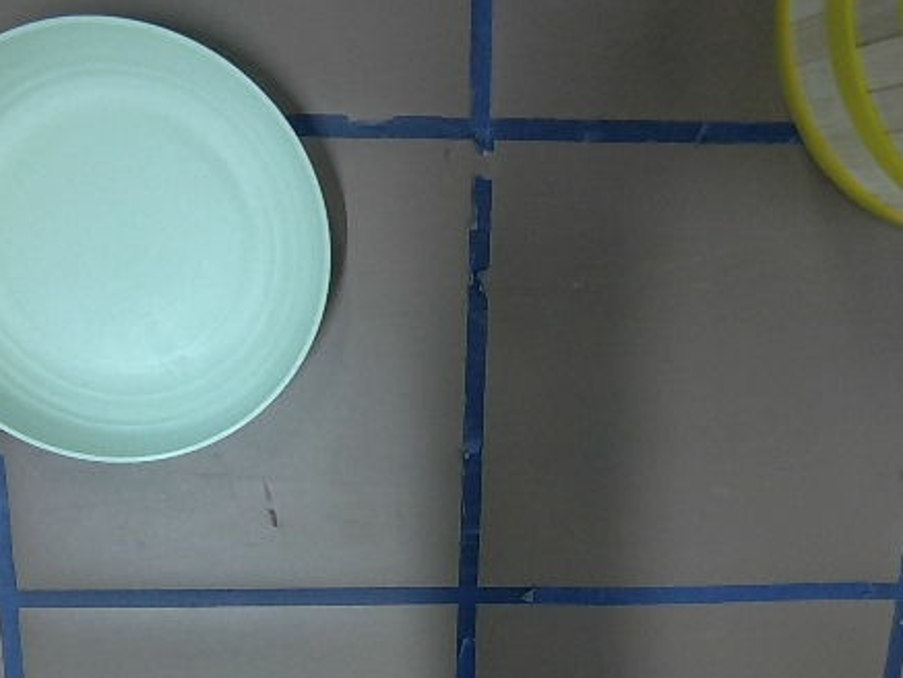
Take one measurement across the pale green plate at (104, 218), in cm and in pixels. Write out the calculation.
Physical size: about 19.8 cm
Edge pixels: (106, 17), (106, 459)
Size in pixels = 459 - 17 = 442 px
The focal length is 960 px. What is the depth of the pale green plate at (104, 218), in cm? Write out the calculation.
Distance from the camera = focal length * physical size / size in pixels = 960 * 19.8 / 442 = 43.0 cm
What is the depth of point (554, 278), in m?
0.472
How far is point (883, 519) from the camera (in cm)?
51.4
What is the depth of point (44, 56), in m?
0.419
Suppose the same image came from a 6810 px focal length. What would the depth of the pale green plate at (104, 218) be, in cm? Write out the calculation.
Distance from the camera = focal length * physical size / size in pixels = 6810 * 19.8 / 442 = 305.1 cm
